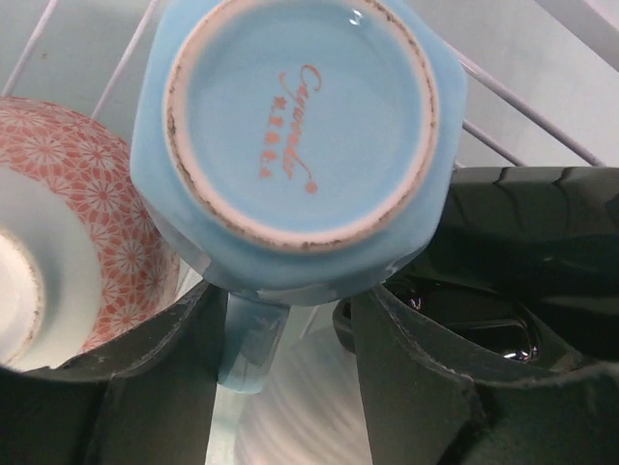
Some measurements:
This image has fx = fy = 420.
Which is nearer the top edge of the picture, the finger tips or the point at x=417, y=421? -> the finger tips
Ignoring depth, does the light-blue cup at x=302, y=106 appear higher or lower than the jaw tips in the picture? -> higher
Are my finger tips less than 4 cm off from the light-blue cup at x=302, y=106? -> no
